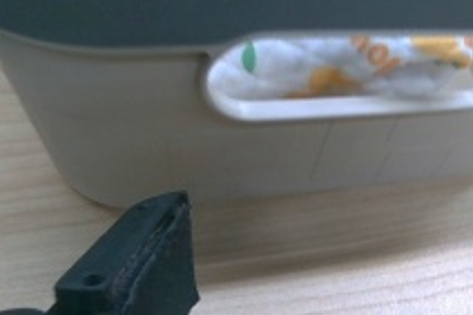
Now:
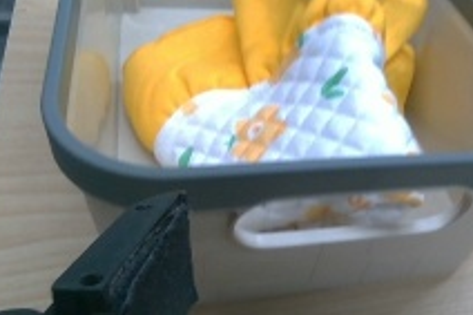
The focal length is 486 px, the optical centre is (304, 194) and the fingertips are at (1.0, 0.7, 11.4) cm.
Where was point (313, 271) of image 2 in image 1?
[316, 163]
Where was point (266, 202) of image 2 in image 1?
[251, 40]
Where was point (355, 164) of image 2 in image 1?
out of view
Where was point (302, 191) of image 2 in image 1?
[301, 23]
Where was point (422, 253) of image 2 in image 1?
[457, 142]
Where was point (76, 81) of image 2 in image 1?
out of view
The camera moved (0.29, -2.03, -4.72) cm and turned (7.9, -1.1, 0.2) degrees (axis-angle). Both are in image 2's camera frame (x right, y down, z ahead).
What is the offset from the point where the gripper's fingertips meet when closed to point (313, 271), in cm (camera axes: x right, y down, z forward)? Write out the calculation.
Same point in image 1: (316, 163)
Lens distortion: small
With the camera's turn undone = (316, 163) rotated by (-7.9, 1.1, -0.2) degrees = (325, 230)
Parallax in y = 230 - 271 = -41 px
Pixels from centre = 230 - 194 = 36 px
Depth = (focal length * move down - pixels from centre * move ahead) / parallax = (486 * (-2.03) - 36 * (-4.72)) / (-41) = (-986.58 - (-169.92)) / (-41) = -816.66 / (-41) = 19.9 cm
Right of the camera = (x - centre x) * depth / focal length = (313 - 304) * 19.9 / 486 = 0.4 cm
Down from the camera = (y - centre y) * depth / focal length = (271 - 194) * 19.9 / 486 = 3.2 cm
Offset = (right, down, depth) - fingertips = (0.4, 3.2, 19.9) - (1.0, 0.7, 11.4) = (-0.6, 2.5, 8.5) cm
Between the fingers? no
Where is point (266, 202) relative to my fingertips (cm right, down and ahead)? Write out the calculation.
Same point in image 1: (251, 40)
Lens distortion: small
With the camera's turn undone = (251, 40) rotated by (-7.9, 1.1, -0.2) degrees = (262, 111)
Parallax in y = 111 - 202 = -91 px
Pixels from centre = 111 - 194 = -83 px
Depth = (focal length * move down - pixels from centre * move ahead) / parallax = (486 * (-2.03) - (-83) * (-4.72)) / (-91) = (-986.58 - 391.76) / (-91) = -1378.34 / (-91) = 15.1 cm
Right of the camera = (x - centre x) * depth / focal length = (266 - 304) * 15.1 / 486 = -1.2 cm
Down from the camera = (y - centre y) * depth / focal length = (202 - 194) * 15.1 / 486 = 0.2 cm
Offset = (right, down, depth) - fingertips = (-1.2, 0.2, 15.1) - (1.0, 0.7, 11.4) = (-2.2, -0.5, 3.7) cm
Between the fingers? no
